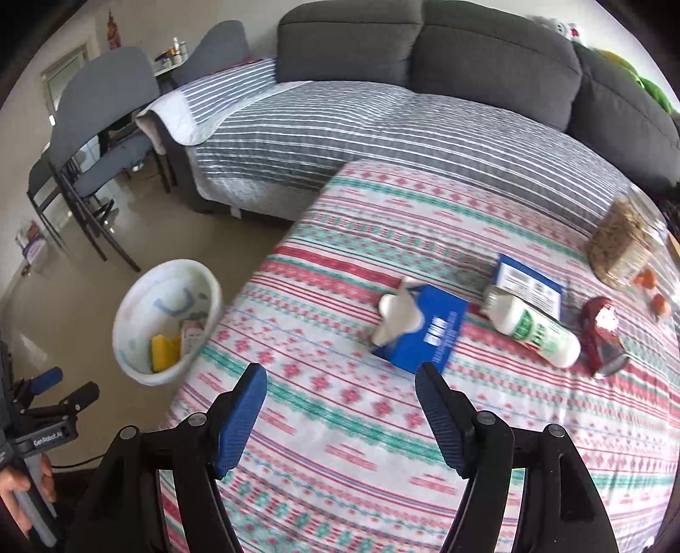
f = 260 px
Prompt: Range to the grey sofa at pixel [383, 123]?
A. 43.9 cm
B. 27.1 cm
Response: A

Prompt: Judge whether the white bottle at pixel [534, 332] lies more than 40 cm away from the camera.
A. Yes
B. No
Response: B

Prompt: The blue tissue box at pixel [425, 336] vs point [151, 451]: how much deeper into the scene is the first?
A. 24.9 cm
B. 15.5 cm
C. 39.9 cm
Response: B

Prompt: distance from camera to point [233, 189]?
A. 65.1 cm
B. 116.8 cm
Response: A

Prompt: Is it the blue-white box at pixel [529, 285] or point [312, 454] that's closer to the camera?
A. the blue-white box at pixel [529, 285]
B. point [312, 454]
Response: B

